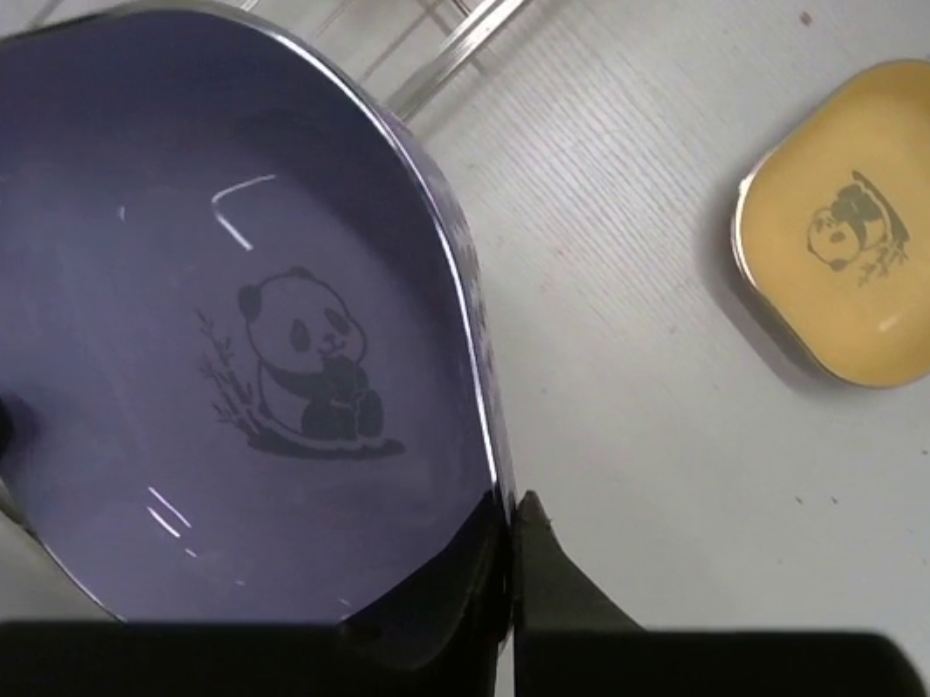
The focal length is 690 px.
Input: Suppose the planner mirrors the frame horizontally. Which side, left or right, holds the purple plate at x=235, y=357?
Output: right
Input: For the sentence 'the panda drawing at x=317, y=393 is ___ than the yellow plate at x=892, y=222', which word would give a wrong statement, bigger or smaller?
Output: bigger
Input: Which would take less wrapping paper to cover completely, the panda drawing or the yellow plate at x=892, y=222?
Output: the panda drawing
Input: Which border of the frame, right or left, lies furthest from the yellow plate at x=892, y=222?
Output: left
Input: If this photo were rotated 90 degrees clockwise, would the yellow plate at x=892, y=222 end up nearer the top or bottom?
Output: bottom
